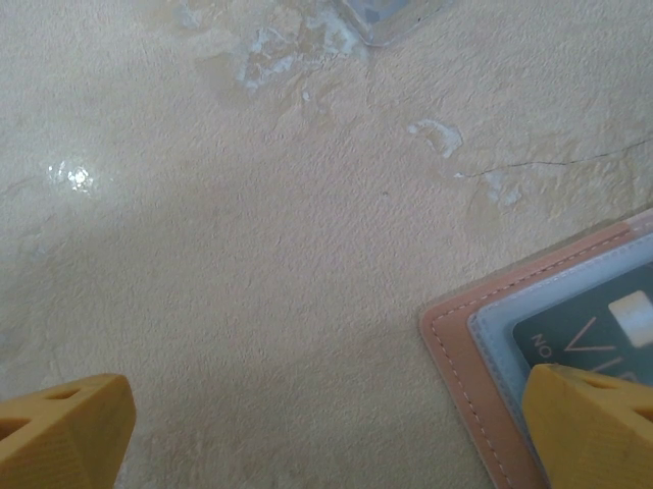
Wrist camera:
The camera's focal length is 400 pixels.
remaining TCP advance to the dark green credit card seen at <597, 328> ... 0.8 centimetres
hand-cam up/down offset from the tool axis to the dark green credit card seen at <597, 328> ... Up by 1.1 centimetres
